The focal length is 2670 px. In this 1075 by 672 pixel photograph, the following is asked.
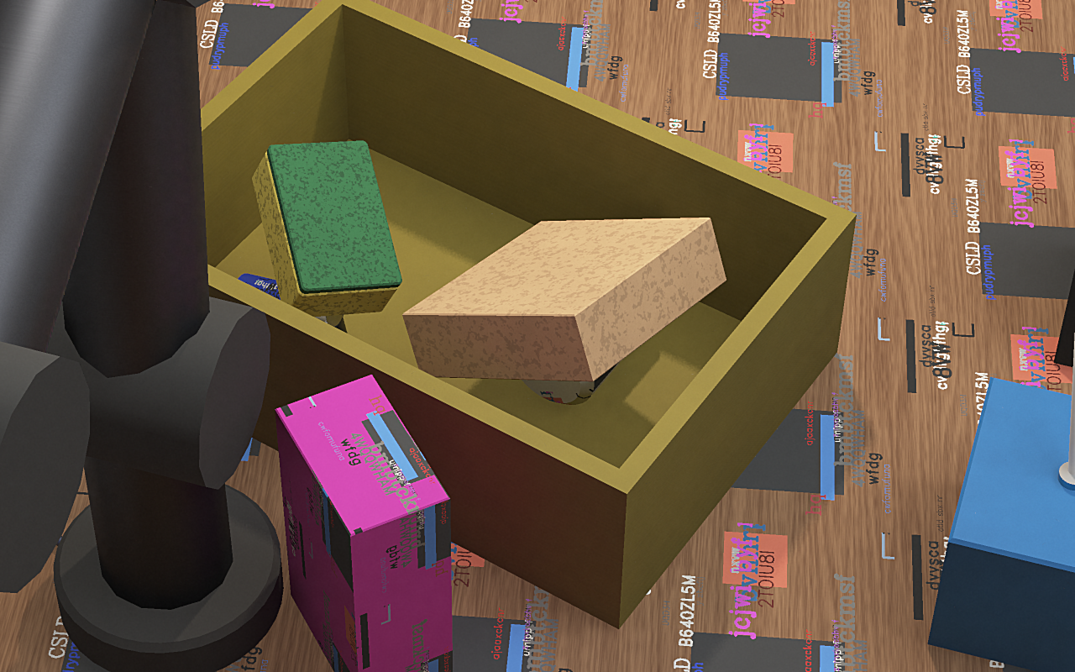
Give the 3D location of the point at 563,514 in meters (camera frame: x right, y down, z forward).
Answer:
(0.014, 0.099, 1.481)

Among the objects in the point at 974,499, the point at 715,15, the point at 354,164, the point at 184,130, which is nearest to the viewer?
the point at 184,130

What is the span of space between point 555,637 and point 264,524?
17.8cm

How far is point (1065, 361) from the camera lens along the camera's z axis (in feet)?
5.454

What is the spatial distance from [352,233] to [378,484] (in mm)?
254

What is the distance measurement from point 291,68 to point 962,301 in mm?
452

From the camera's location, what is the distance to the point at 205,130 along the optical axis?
5.349 ft

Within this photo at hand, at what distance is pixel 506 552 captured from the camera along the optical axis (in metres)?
1.538

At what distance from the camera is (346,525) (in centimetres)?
136.3

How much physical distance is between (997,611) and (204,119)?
1.844 feet

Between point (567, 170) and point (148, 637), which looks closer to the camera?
point (148, 637)

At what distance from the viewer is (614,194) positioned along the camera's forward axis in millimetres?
1678

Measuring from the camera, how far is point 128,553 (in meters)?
1.451

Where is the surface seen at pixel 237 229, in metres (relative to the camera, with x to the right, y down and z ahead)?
(-0.193, -0.068, 1.716)

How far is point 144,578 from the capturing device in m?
1.464

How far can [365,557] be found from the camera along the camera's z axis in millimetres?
1377

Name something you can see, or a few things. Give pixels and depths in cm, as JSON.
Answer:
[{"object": "sponge", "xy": [327, 228], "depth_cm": 158.8}]

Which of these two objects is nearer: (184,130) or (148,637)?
(184,130)
